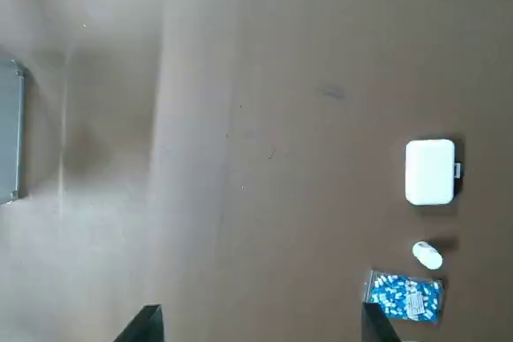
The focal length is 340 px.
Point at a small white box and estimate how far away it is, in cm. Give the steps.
Pixel: (430, 158)
Opposite edges: (430, 140), (430, 204)
Size in the image = 204 - 140 = 64 px
Physical size ≈ 10.7 cm
Depth = focal length · physical size / size in the image = 340 · 10.7 / 64 = 56.8 cm
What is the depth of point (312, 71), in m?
0.578
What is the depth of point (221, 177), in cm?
60.9
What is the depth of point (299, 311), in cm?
64.1
